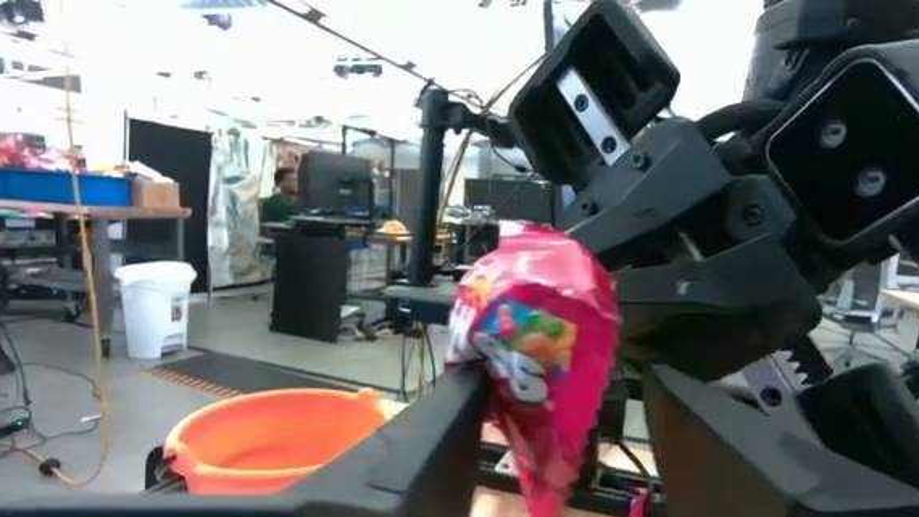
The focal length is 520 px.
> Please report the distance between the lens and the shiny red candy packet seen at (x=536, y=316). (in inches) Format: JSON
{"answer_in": 3.9}
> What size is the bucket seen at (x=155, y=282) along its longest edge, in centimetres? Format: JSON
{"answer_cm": 60.4}
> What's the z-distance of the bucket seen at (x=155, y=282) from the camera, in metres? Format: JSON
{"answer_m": 3.447}
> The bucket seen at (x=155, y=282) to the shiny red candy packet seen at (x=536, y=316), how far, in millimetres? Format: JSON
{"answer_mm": 4127}
